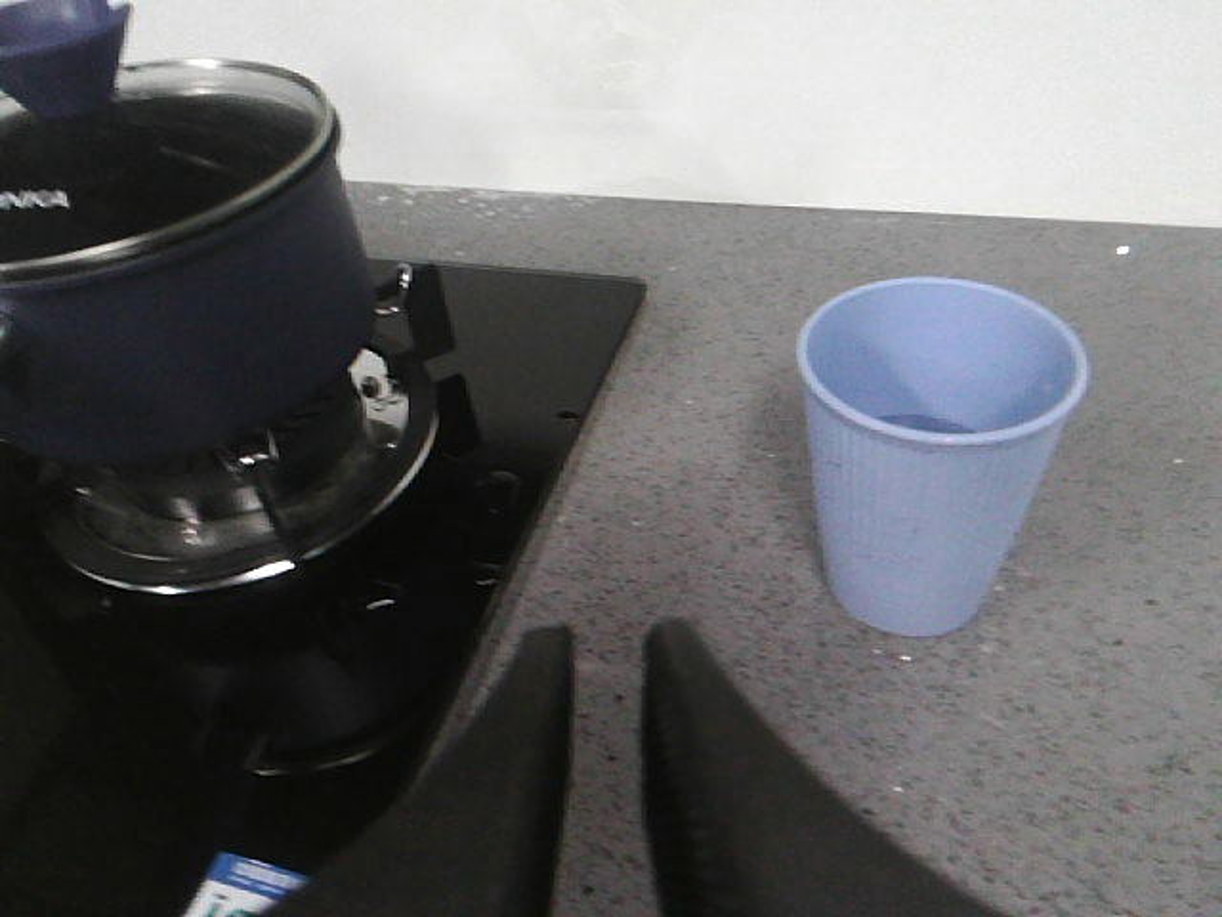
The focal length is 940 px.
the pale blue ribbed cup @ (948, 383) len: 11.8 cm.
